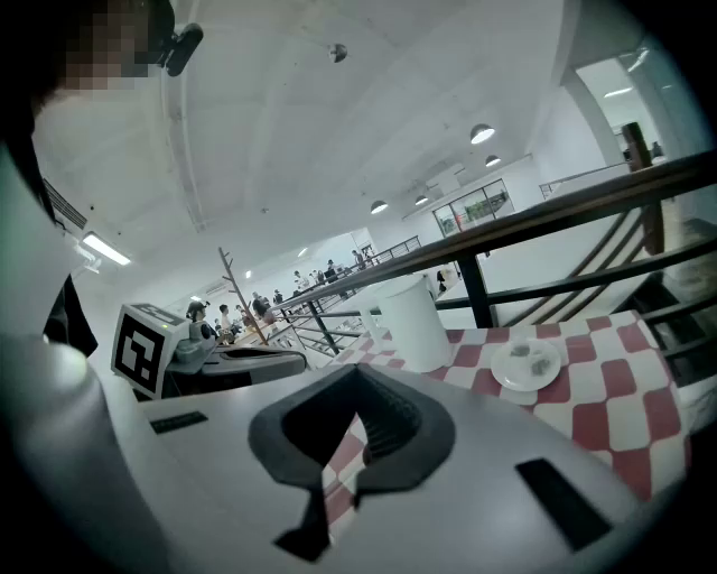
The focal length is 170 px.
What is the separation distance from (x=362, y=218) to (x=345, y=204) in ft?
2.340

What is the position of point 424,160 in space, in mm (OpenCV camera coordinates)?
(1902, -3609, 4189)

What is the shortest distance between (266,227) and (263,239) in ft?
1.091

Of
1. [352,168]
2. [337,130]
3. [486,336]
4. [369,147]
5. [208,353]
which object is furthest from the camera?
[352,168]

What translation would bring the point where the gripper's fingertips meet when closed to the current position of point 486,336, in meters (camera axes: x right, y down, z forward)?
(0.364, 0.097, 0.293)

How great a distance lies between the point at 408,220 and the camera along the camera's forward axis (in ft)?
19.047

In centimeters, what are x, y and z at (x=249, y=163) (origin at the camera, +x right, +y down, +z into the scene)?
(-202.0, -221.0, 240.7)

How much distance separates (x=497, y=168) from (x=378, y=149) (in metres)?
4.114

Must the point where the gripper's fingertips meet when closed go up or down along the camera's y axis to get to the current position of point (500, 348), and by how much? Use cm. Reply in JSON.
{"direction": "down", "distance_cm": 10.6}

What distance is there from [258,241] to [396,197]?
15.416 feet

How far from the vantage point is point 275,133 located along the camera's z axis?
2.123 meters

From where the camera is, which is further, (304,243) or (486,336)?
(304,243)

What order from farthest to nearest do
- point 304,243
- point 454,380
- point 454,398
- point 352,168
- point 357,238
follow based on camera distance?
point 357,238
point 304,243
point 352,168
point 454,380
point 454,398

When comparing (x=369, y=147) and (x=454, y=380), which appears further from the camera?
(x=369, y=147)

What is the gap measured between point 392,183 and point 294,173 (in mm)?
3211

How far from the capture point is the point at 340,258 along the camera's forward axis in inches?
213.58

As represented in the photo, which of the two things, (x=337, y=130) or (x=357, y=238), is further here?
(x=357, y=238)

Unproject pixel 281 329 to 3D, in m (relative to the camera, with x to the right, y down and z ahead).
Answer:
(-1.033, 0.607, 2.107)

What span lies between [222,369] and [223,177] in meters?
3.867

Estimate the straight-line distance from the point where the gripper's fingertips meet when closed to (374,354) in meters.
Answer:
0.553

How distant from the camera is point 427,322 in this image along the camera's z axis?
394 mm

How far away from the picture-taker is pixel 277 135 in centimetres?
216.2

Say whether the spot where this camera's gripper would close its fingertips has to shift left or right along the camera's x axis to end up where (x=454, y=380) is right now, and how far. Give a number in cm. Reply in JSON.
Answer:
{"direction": "right", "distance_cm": 22.9}

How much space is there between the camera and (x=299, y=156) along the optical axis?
2862 mm

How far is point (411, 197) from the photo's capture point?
5.649 metres

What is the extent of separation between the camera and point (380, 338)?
18.86 inches

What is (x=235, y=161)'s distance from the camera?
7.267ft
